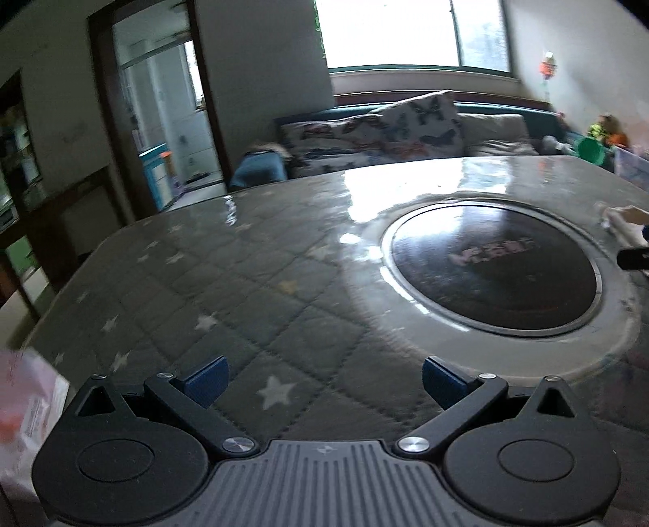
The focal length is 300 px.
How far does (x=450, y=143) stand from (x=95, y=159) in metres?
2.572

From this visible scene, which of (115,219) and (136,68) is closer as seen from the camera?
(115,219)

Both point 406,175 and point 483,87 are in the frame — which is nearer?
point 406,175

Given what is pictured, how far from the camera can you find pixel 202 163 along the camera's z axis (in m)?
3.809

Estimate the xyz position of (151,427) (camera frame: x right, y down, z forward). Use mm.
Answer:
(-44, 36, 61)

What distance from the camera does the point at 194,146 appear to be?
3.663m

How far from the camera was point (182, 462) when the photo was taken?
5.3 centimetres

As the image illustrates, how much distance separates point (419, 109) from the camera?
5.168 ft

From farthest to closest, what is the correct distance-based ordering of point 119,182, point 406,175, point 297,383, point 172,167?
point 172,167 → point 119,182 → point 406,175 → point 297,383

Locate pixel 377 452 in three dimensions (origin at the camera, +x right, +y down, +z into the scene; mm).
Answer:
(12, 37, 60)

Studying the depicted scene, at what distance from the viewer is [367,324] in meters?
0.216

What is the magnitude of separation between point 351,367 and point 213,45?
2154 millimetres

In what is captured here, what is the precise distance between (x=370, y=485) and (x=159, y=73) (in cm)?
471.1

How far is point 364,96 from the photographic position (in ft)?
6.254

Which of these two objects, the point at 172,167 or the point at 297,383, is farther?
the point at 172,167

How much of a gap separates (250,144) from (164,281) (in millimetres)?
1819

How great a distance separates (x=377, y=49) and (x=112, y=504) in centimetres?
301.6

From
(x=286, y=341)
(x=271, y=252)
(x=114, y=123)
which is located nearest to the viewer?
(x=286, y=341)

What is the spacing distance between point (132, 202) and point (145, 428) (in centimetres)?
250.9

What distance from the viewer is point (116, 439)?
54 mm

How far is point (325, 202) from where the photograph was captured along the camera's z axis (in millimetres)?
420

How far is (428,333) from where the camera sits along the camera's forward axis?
7.95 inches

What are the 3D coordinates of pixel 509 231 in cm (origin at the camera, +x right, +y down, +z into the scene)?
(21.0, -6.4, 29.6)
